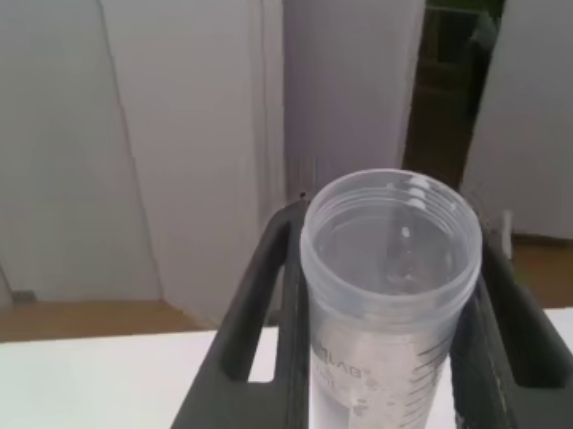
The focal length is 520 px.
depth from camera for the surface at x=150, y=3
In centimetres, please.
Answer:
It's 91.4cm away.
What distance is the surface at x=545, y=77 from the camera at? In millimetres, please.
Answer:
About 1288mm from the camera.
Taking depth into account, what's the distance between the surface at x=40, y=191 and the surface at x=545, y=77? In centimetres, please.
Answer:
Straight line: 126.7cm.
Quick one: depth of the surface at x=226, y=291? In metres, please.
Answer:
I'd estimate 1.201m.
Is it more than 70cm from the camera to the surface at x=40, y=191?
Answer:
Yep
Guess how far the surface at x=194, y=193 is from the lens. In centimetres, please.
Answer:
Close to 109.8cm.
